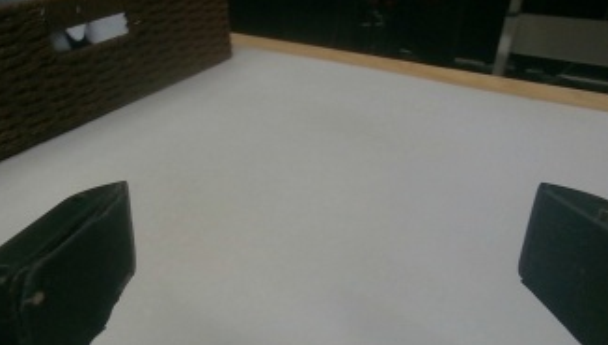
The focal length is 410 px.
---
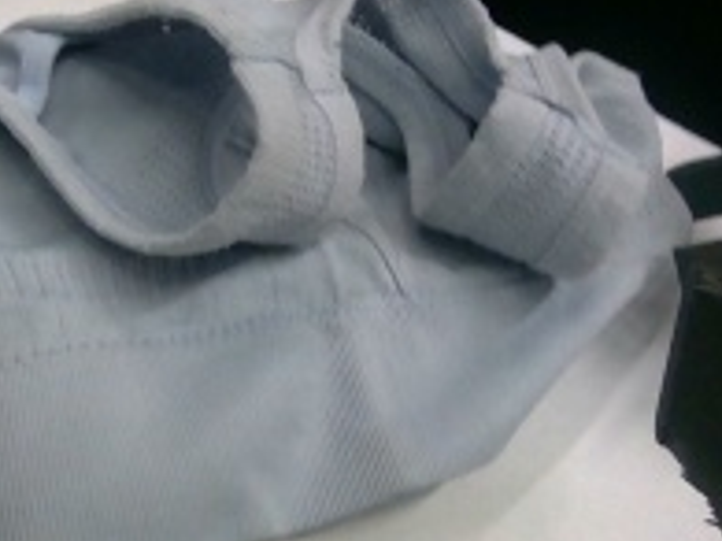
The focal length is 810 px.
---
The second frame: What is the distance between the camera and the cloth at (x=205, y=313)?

21.5 cm.

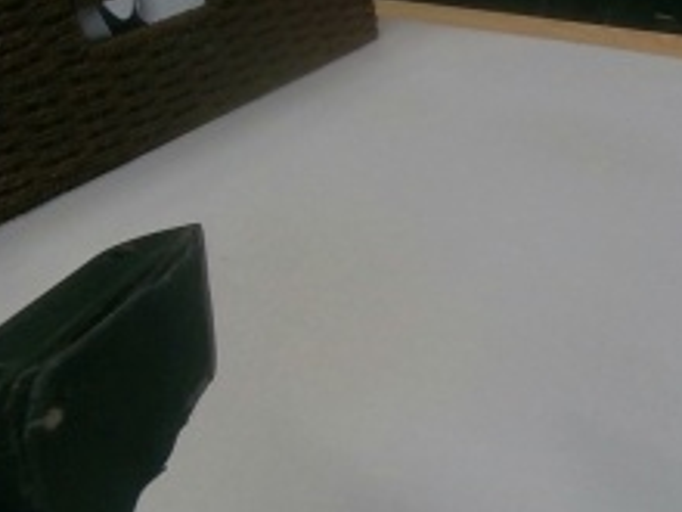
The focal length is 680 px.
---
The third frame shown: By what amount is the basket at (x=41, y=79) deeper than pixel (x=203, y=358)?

29.3 cm.

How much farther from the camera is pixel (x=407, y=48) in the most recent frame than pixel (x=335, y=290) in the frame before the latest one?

28.5 cm.

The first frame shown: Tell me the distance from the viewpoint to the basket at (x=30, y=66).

34.1 cm.

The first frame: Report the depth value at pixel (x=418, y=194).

29.2 cm.

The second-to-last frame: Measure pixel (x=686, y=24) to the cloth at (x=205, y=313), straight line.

67.2 cm.

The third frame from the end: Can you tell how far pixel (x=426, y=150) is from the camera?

34.0 cm.

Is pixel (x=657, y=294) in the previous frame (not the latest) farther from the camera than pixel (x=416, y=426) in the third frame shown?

Yes.

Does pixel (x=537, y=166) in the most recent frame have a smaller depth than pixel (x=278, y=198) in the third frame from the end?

No.

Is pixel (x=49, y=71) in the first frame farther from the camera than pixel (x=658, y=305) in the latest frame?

Yes.

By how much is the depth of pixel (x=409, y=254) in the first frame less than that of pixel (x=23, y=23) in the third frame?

12.2 cm.

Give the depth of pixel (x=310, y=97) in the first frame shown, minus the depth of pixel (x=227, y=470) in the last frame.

20.1 cm.

